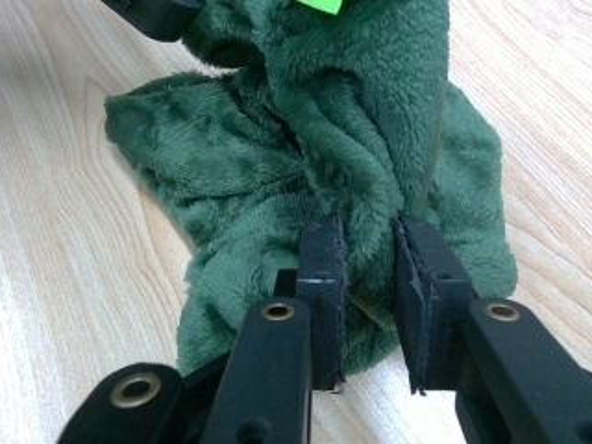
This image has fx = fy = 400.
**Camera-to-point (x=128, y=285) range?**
Roughly 16.3 centimetres.

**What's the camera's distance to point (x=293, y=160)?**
Maybe 15.9 centimetres.

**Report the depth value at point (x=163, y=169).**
Depth: 15.3 centimetres.

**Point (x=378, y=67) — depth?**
Looks like 9.4 centimetres.

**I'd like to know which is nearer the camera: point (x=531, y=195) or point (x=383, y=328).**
Closer: point (x=383, y=328)

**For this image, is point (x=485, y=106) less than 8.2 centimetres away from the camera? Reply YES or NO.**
NO.

